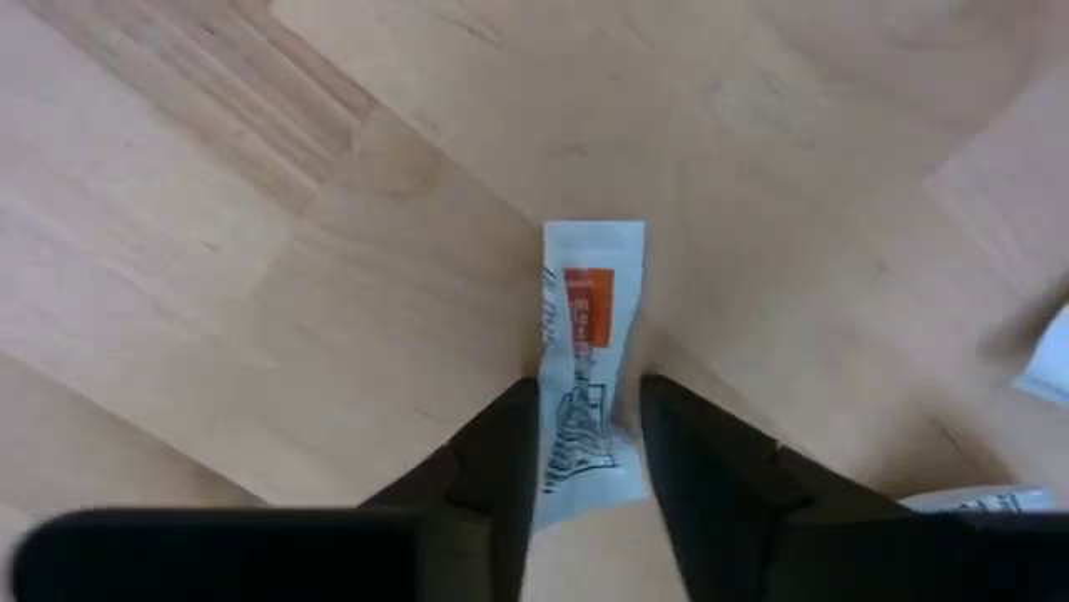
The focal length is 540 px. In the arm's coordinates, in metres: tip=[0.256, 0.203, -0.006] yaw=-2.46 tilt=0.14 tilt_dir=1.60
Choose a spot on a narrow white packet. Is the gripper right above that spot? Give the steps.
Narrow white packet: at (595, 318)
Going straight down, the gripper lands at: (588, 395)
Error right in the picture: about 0.000 m
Error up in the picture: about 0.019 m
Picture right, in the arm's axes = (cos(yaw), sin(yaw)) = (cos(-2.46), sin(-2.46)) = (-0.777, -0.630)
Picture up, in the arm's axes = (-sin(yaw), cos(yaw)) = (0.630, -0.777)
Move = error right * picture right + error up * picture up = 0.000 * (-0.777, -0.630) + 0.019 * (0.630, -0.777) = (0.012, -0.015) m
Goal = tip + move = (0.256, 0.203) + (0.012, -0.015) = (0.268, 0.188) m
Length of the move = sqrt(0.012^2 + (-0.015)^2) = 0.019 m
Lined up (within 0.02 m)? 0.019 < 0.02, so yes
